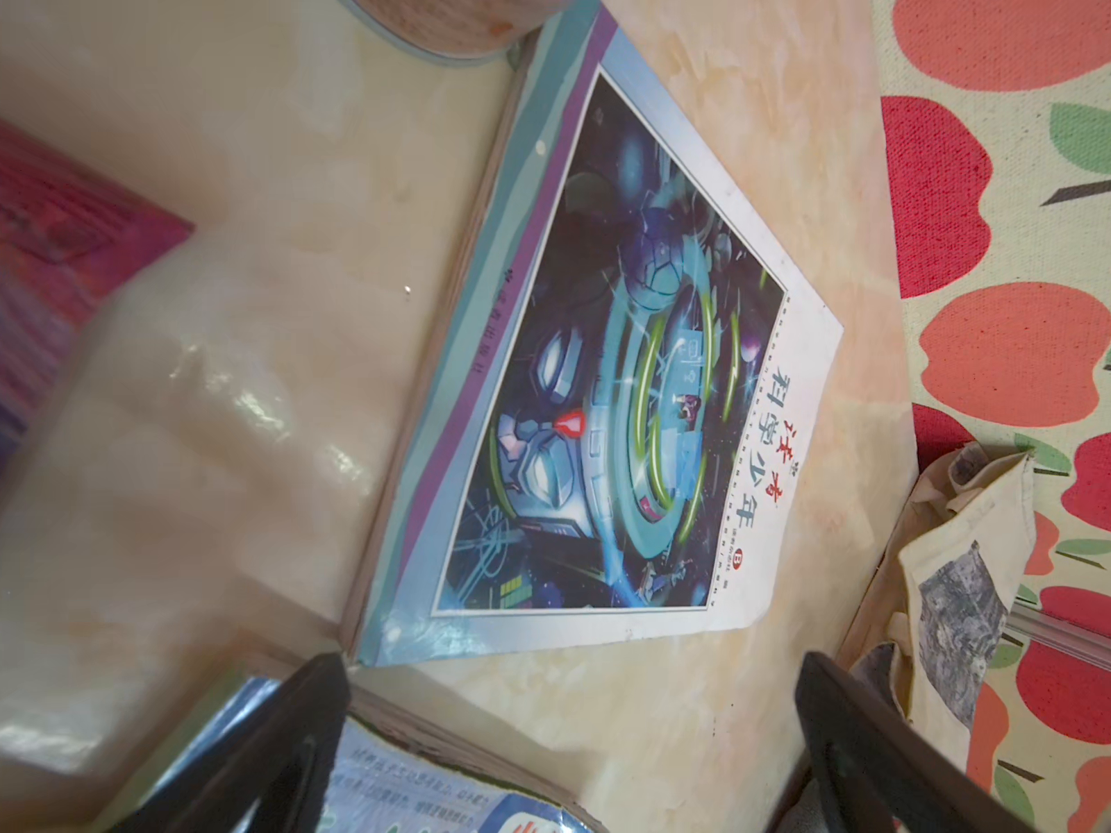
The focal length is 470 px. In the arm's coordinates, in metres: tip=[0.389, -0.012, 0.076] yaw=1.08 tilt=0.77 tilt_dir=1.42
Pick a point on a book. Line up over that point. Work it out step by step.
Book: at (591, 484)
Spot straight below the gripper: (440, 556)
Error right in the picture ≈ 0.061 m
Error up in the picture ≈ 0.004 m
Picture right, in the arm's axes = (cos(yaw), sin(yaw)) = (cos(1.08), sin(1.08)) = (0.471, 0.882)
Picture up, in the arm's axes = (-sin(yaw), cos(yaw)) = (-0.882, 0.471)
Move = error right × picture right + error up × picture up = 0.061 × (0.471, 0.882) + 0.004 × (-0.882, 0.471) = (0.025, 0.056) m
New position = tip + move = (0.389, -0.012) + (0.025, 0.056) = (0.414, 0.044) m
Distance to move = √(0.025² + 0.056²) = 0.061 m
Already lined up (within 0.02 m)? 0.061 ≥ 0.02, so no
